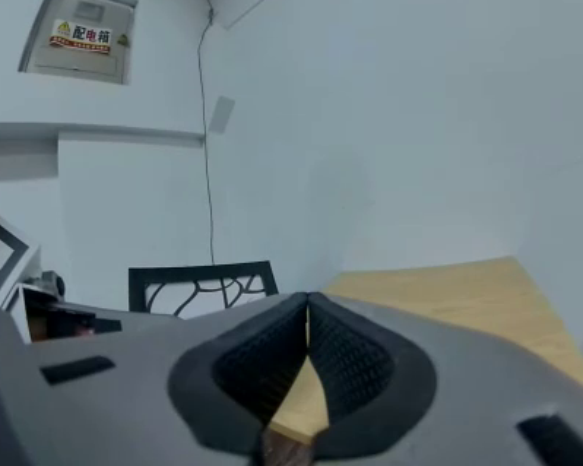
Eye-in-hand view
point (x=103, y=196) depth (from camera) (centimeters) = 71.1
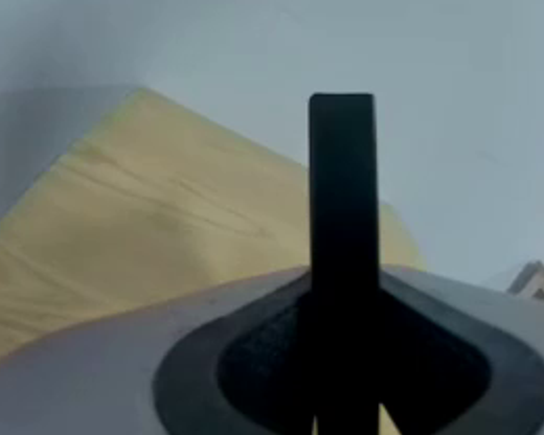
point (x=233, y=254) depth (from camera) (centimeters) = 36.3
